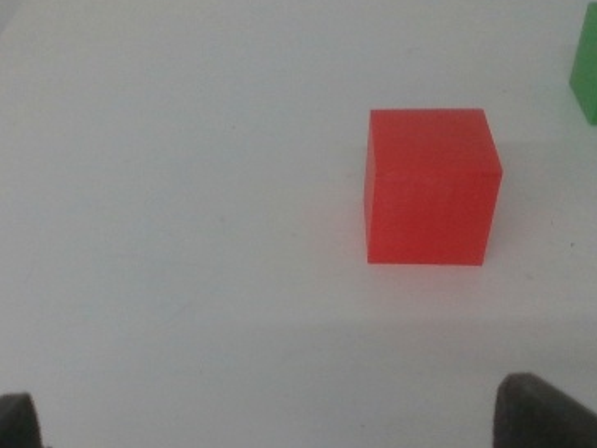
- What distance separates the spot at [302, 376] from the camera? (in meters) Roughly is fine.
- From the lens, the spot at [302, 376] is about 0.28 meters away.
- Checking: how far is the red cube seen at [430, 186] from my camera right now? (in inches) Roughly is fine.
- The camera is separated from the red cube seen at [430, 186] by 12 inches.
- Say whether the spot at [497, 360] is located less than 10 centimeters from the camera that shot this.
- no
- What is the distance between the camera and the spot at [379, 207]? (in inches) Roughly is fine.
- In camera coordinates, the spot at [379, 207] has a depth of 12 inches.
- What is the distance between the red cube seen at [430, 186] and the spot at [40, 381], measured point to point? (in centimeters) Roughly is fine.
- The vector from the red cube seen at [430, 186] to the spot at [40, 381] has a length of 17 centimeters.
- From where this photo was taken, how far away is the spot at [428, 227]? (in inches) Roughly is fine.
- From the lens, the spot at [428, 227] is about 12 inches away.
